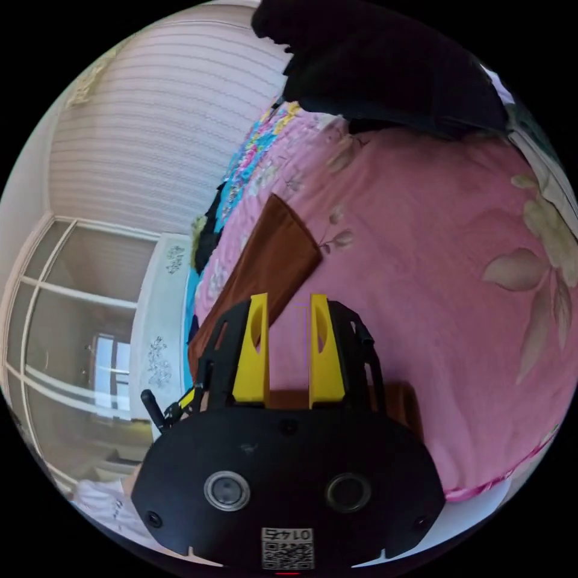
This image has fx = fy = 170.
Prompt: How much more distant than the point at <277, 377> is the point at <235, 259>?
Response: The extra depth of the point at <235, 259> over the point at <277, 377> is 23 cm.

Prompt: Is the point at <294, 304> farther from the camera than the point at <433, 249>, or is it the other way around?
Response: Checking the point at <294, 304> against the point at <433, 249>, the farther from the camera turns out to be the point at <294, 304>.

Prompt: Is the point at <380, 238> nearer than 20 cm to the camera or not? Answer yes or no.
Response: Yes.

